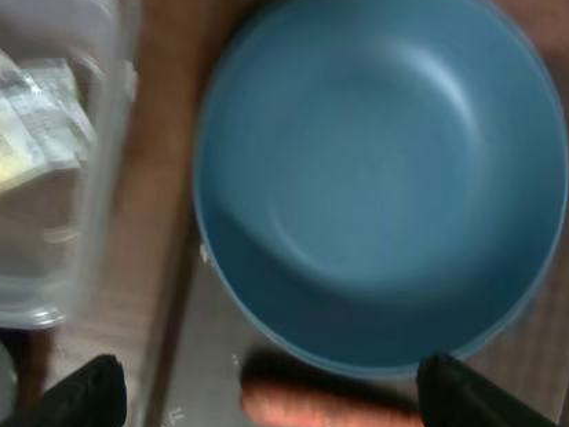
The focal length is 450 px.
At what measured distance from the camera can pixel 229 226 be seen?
0.231 meters

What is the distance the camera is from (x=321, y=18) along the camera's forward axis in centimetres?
23.7

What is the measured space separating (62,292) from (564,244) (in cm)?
32.2

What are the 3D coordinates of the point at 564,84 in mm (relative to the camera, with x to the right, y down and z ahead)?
(187, -86, 305)

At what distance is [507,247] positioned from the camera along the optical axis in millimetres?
260

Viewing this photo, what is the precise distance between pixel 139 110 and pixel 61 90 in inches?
1.70

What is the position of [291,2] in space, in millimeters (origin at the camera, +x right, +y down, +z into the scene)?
(3, -105, 222)

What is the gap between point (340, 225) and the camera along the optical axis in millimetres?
271

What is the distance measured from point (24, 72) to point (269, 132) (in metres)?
0.125

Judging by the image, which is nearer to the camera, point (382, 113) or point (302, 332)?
point (302, 332)

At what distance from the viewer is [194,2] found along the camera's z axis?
0.812 feet

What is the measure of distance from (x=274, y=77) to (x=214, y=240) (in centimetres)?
9.7

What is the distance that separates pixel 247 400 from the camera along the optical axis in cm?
24.3

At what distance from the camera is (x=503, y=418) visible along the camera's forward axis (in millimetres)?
66

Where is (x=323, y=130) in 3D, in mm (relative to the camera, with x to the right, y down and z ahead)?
(22, -49, 265)

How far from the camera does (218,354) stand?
0.849ft

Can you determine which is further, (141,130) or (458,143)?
(458,143)

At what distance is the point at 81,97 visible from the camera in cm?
23.0

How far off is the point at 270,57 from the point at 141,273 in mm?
138

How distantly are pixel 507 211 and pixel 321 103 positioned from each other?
125 mm
